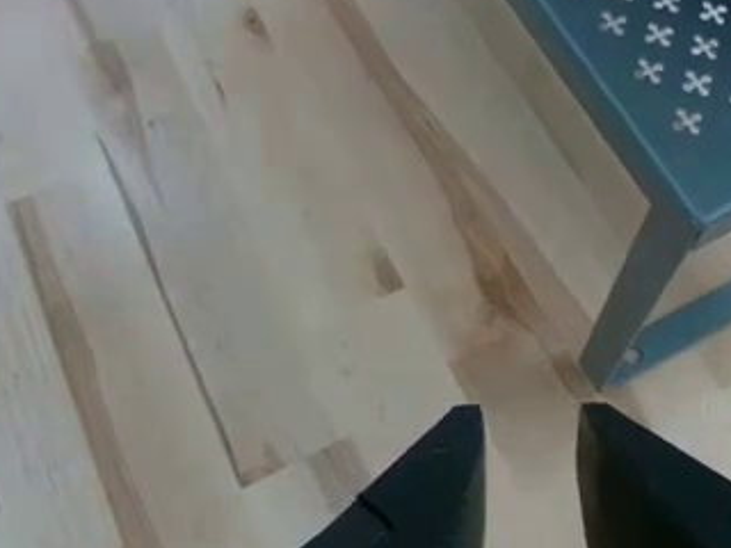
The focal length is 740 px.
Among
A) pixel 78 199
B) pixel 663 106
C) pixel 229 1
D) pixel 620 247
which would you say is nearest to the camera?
pixel 663 106

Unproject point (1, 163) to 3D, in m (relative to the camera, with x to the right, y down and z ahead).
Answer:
(-0.152, -0.046, 0.345)

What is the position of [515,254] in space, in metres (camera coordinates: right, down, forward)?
(0.061, -0.008, 0.300)

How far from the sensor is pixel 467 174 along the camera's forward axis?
319 millimetres

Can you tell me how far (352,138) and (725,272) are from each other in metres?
0.17

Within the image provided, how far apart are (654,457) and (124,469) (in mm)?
238

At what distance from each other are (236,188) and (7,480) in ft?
0.46

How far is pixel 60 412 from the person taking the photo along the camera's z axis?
293 millimetres

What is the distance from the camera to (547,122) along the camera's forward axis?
0.33 meters

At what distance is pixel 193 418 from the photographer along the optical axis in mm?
286

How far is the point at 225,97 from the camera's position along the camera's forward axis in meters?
0.35

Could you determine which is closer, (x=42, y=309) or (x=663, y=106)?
(x=663, y=106)

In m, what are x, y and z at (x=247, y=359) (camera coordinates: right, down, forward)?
(-0.044, 0.033, 0.294)

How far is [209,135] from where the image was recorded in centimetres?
34.0

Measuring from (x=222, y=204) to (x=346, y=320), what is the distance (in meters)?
0.07

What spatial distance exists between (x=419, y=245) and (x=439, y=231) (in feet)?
0.03

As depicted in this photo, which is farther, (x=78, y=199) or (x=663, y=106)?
(x=78, y=199)

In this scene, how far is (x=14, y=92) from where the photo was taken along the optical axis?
0.36m

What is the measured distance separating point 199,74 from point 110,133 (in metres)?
0.05

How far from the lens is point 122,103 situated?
35.2cm

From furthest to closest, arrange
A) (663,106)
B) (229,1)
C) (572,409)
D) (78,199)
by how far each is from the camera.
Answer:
(229,1) > (78,199) > (572,409) > (663,106)

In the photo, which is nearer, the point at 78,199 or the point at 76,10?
the point at 78,199

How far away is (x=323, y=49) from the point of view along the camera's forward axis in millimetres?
354
